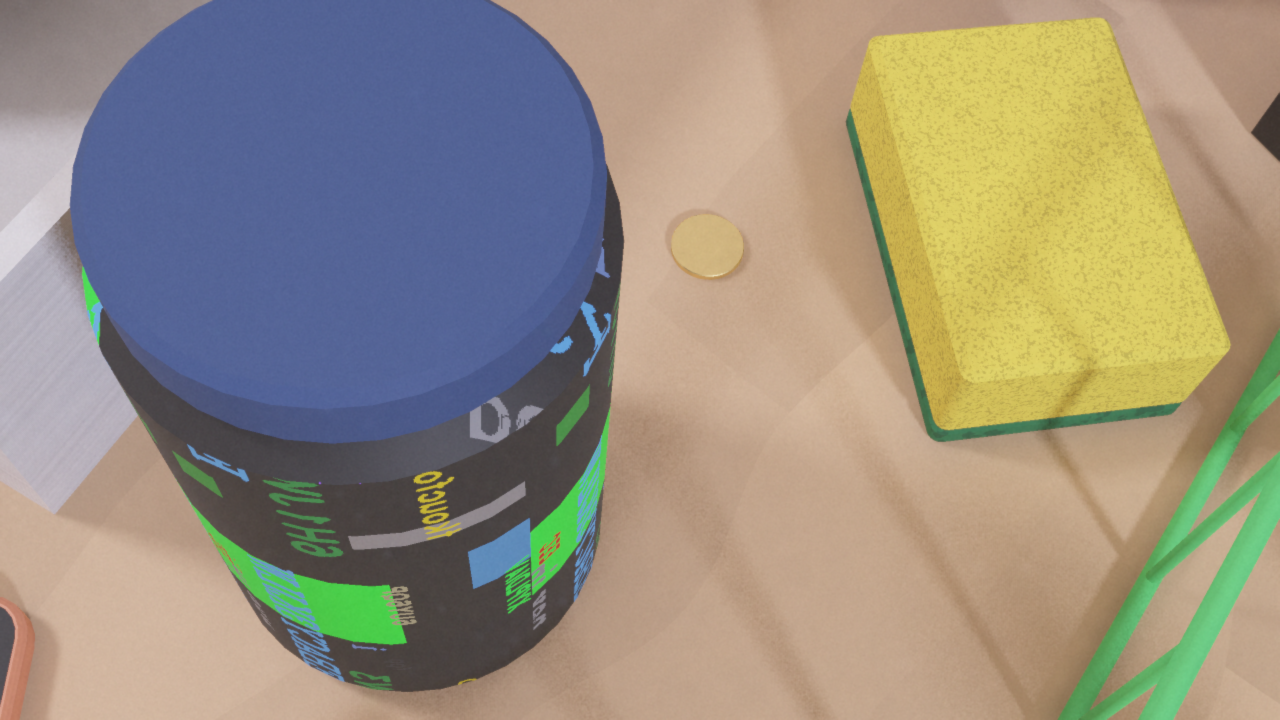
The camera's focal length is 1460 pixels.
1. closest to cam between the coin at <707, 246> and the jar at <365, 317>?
jar
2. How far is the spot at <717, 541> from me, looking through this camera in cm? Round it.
33
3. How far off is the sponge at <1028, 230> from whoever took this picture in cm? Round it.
33
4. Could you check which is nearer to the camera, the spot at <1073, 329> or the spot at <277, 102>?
spot at <277, 102>
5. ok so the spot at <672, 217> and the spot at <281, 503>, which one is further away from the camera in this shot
spot at <672, 217>
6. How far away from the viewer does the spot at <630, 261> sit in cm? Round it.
36
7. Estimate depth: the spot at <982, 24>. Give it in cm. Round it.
40
